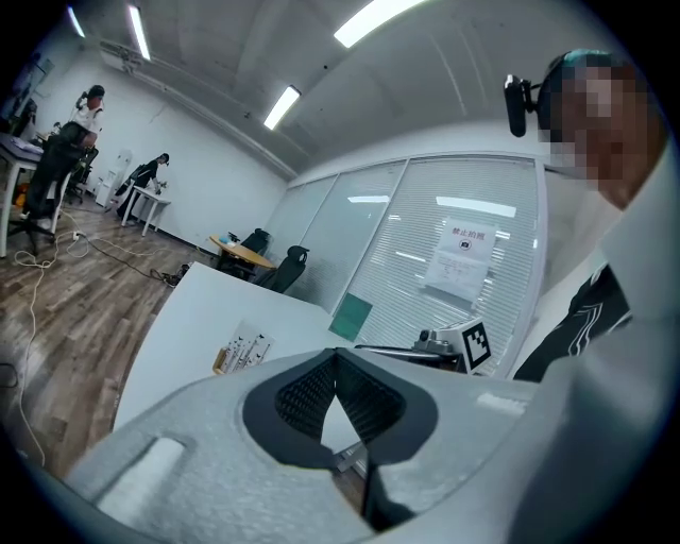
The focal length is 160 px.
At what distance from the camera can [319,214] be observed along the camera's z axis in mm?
2133

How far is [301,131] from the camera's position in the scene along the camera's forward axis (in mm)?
2991

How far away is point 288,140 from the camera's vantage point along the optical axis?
9.214 ft

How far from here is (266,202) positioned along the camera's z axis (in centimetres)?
392.4

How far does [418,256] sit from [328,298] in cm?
82.7

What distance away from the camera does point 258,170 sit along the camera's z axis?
3.554 m

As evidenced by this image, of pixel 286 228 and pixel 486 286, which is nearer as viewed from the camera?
pixel 486 286

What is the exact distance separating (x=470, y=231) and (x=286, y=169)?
4.074m

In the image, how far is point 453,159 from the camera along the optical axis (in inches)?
40.57

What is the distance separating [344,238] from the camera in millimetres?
1579

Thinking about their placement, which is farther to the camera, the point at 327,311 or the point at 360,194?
the point at 360,194

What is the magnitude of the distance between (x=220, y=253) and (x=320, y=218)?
9.553ft

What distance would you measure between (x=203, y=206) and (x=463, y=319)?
193.07 inches

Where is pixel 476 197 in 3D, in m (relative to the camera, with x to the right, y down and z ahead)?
(0.933, -0.497, 0.835)

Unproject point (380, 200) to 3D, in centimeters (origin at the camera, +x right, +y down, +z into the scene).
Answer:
(40.2, -66.9, 143.3)

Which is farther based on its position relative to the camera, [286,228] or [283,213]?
[283,213]

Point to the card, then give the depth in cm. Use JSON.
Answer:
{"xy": [249, 345], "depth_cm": 30.4}

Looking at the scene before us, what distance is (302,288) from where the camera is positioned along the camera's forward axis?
1780 mm
